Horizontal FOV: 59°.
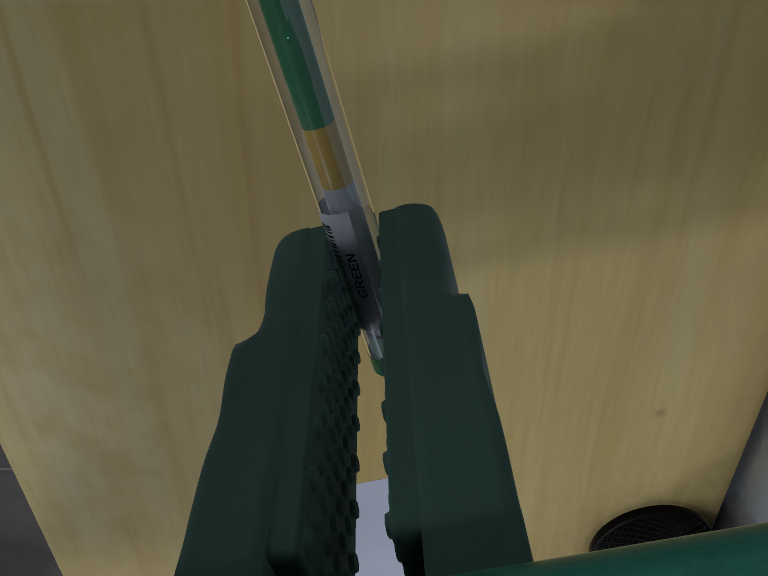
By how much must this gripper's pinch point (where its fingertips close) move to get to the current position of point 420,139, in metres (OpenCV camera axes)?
(0.019, -0.050, 0.146)

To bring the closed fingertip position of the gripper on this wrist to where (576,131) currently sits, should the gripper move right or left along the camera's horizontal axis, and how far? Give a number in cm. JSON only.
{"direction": "right", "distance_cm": 8.7}

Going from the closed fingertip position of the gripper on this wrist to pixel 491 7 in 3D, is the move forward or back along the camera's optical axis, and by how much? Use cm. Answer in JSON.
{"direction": "forward", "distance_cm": 11.7}

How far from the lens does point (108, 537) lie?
43.7cm

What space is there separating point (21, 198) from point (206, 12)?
0.400 ft

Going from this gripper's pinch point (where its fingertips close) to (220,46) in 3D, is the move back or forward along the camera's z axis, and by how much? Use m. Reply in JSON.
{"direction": "forward", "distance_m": 0.122}

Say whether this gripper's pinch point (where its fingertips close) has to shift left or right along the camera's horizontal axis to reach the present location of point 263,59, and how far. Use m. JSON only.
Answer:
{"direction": "left", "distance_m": 0.045}

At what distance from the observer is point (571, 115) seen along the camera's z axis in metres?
0.288

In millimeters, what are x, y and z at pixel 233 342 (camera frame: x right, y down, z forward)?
(-78, 28, 351)

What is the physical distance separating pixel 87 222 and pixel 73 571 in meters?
0.276

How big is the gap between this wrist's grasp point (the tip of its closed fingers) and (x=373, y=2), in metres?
0.150

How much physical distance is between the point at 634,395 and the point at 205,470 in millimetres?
344

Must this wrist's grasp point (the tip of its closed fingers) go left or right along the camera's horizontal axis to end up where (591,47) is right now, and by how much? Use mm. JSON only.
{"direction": "right", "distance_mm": 87}

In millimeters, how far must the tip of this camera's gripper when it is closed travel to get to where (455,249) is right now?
182

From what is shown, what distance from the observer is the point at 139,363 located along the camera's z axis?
1.169 feet

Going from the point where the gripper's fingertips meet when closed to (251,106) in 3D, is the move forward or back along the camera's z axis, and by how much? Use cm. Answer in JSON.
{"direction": "forward", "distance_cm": 13.6}

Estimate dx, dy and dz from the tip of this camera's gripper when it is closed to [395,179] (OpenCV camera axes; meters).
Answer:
(0.009, -0.035, 0.156)

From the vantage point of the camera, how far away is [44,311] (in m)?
0.336

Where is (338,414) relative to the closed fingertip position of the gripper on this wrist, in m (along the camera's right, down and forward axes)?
(-0.003, 0.033, -0.046)

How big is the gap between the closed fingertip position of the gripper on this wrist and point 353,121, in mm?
152
